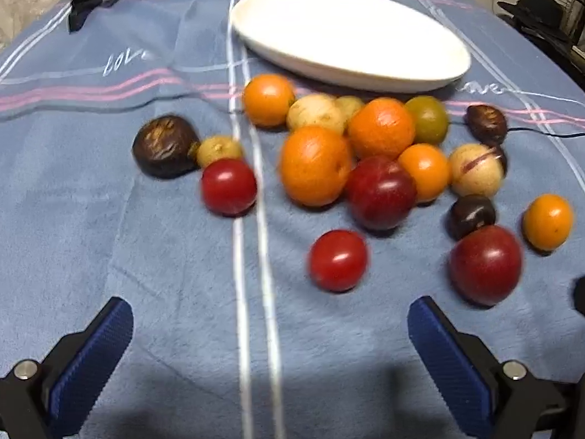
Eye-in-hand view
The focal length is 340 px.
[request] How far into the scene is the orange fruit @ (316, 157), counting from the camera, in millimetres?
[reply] 172 millimetres
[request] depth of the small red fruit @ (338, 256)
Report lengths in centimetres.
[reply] 14.7 centimetres
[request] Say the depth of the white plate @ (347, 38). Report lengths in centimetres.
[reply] 33.9 centimetres
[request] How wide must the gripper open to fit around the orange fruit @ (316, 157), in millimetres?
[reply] 39 millimetres
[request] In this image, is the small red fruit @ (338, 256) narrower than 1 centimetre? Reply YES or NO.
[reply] NO
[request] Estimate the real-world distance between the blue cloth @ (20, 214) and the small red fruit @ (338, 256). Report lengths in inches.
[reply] 7.8 inches
